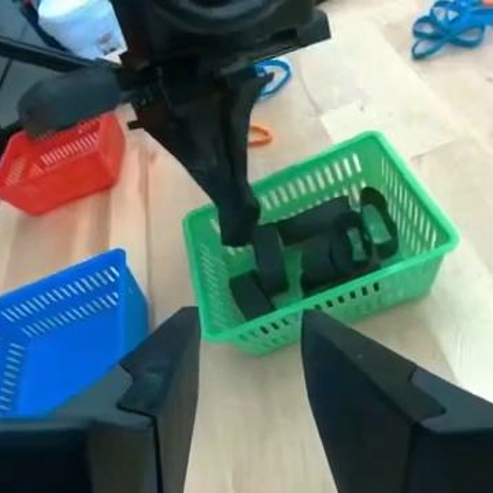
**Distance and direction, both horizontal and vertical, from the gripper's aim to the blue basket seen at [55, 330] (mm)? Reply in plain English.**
Shift it 151 mm to the left and 152 mm down.

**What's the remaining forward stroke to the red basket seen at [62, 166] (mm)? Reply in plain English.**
Still 376 mm.

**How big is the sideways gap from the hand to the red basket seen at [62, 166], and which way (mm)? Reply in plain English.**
170 mm to the left, roughly.

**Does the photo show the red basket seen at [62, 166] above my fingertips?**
Yes.

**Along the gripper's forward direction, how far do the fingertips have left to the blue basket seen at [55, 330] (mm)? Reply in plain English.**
About 250 mm, forward only.

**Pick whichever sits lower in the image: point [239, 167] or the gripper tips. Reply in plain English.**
In the image, the gripper tips appear lower than point [239, 167].

